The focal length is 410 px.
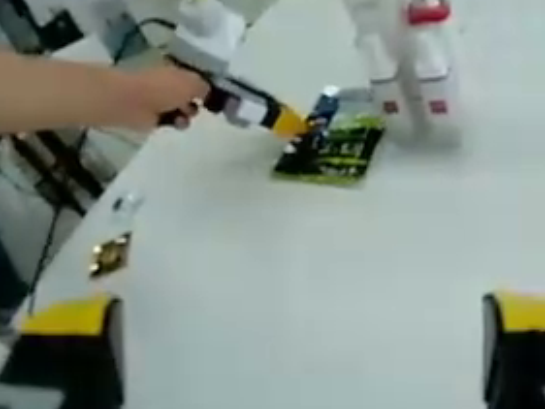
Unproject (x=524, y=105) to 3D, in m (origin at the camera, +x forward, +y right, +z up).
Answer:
(0.336, 0.248, 0.088)

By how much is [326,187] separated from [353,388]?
0.204 metres

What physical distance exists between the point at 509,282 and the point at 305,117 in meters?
0.326

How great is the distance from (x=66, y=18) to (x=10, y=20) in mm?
885

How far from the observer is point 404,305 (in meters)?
0.281

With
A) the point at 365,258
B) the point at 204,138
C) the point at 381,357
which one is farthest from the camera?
the point at 204,138

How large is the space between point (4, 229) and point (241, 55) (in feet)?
4.354

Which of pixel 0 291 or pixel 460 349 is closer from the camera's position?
pixel 460 349

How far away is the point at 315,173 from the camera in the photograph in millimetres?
415

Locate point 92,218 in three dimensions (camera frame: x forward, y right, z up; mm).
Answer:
(575, -272, -30)

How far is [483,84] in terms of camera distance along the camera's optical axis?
1.257ft

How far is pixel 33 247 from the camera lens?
1500mm

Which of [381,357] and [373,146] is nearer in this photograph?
[381,357]

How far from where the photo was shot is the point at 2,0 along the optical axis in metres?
3.573

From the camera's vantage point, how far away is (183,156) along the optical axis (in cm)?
57.3

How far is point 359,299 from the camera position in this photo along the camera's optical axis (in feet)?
0.993

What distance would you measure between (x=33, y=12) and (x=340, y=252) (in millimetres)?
4854

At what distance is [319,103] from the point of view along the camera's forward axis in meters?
0.498

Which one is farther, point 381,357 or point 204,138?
point 204,138

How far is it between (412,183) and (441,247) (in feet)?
0.251

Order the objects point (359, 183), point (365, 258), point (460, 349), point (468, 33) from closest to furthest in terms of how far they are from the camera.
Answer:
point (460, 349)
point (365, 258)
point (359, 183)
point (468, 33)

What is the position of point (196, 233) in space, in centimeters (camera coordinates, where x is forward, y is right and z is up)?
(44.3, -8.3, -3.3)

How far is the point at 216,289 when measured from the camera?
0.377 meters
